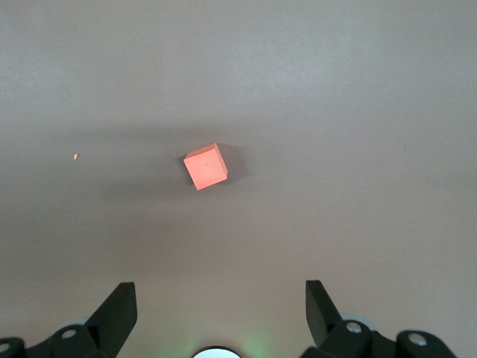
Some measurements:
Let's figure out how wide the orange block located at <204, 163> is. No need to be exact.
I'd say 0.06 m.
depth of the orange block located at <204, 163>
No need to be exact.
It's 0.52 m away.
